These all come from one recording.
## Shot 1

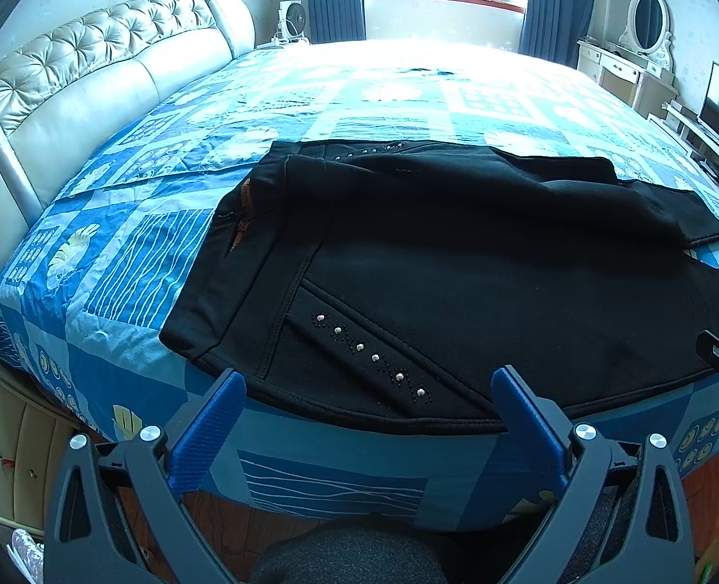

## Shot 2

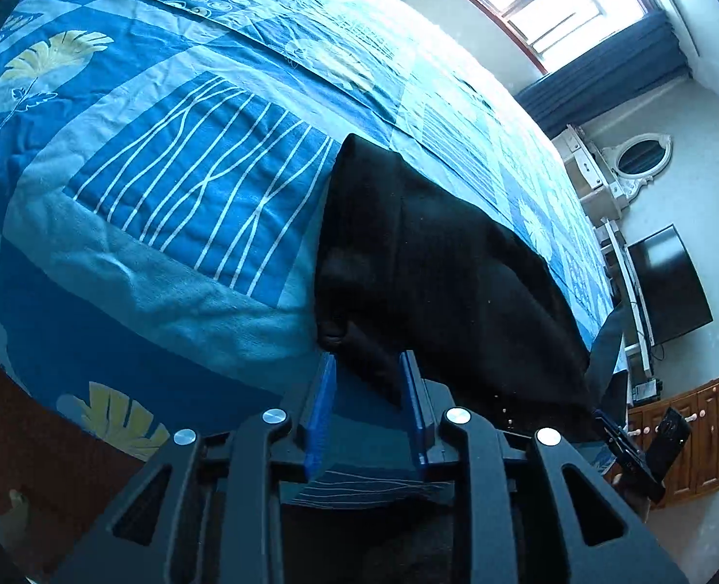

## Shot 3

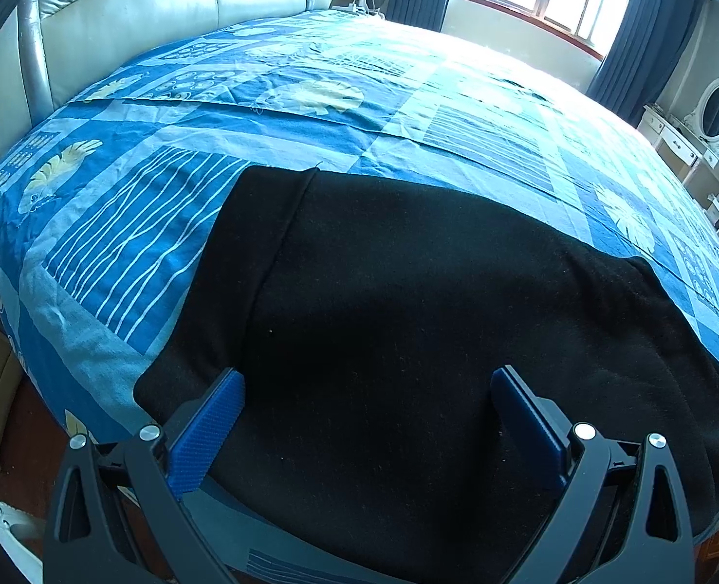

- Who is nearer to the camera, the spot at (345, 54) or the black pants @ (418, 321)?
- The black pants @ (418, 321).
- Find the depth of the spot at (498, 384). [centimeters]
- ~9.9 centimeters.
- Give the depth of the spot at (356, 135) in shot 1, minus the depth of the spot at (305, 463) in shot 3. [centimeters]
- 29.5 centimeters.
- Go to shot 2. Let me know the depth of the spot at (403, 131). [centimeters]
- ~30.5 centimeters.
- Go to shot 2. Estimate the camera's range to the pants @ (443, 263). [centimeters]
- ~19.7 centimeters.
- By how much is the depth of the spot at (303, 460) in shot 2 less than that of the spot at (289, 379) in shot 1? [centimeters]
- 11.2 centimeters.
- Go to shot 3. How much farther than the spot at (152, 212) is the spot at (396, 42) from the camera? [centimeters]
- ~44.6 centimeters.
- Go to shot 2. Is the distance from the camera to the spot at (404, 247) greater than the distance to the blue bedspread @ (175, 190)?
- Yes.
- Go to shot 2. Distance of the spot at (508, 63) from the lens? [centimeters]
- ~209.5 centimeters.
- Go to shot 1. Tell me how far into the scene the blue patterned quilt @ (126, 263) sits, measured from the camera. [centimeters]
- ~26.7 centimeters.
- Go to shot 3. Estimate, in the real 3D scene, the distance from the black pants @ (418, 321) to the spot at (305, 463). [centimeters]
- ~6.7 centimeters.
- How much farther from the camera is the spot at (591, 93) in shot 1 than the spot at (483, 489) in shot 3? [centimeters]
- 59.1 centimeters.
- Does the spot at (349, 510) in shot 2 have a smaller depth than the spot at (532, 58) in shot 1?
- Yes.
